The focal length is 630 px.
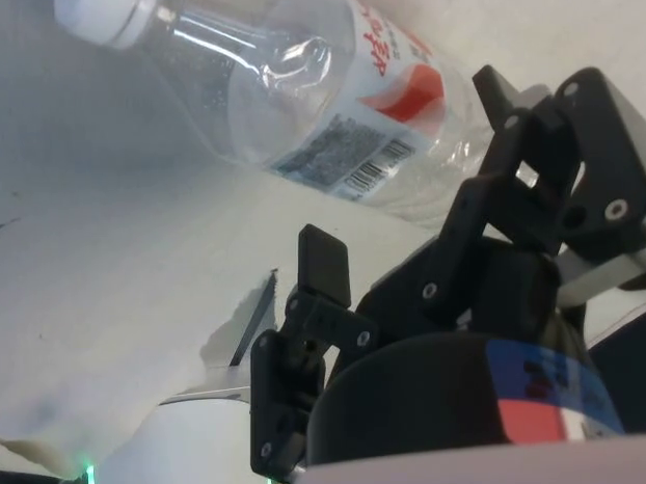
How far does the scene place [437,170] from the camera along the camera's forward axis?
239mm

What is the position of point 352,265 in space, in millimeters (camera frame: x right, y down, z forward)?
(20, 15, 415)

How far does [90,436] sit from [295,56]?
0.413 meters

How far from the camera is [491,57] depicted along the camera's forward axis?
0.916 ft

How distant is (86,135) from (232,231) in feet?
0.342

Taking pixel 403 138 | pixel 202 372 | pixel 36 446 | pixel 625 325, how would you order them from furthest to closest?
pixel 625 325 > pixel 36 446 > pixel 202 372 > pixel 403 138

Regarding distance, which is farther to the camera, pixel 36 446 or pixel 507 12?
pixel 36 446

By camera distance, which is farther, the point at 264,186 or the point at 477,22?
the point at 264,186

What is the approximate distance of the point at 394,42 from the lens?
0.690ft

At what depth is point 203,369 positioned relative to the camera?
471mm

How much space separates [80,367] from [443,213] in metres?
0.311

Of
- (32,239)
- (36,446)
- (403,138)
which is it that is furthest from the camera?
(36,446)

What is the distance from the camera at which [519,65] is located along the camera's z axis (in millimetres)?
288

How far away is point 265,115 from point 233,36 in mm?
27

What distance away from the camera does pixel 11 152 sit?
0.867ft

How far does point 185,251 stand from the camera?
1.173ft

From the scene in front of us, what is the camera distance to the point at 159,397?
479 mm

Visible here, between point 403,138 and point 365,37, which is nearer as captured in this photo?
point 365,37

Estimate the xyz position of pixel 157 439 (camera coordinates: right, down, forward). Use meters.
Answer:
(-0.129, 0.155, 0.495)

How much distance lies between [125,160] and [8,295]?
0.131m

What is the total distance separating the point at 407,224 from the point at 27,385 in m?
0.298

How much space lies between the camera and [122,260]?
35.1 centimetres

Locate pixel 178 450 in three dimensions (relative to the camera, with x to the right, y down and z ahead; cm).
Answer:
(-11.4, 16.4, 49.9)
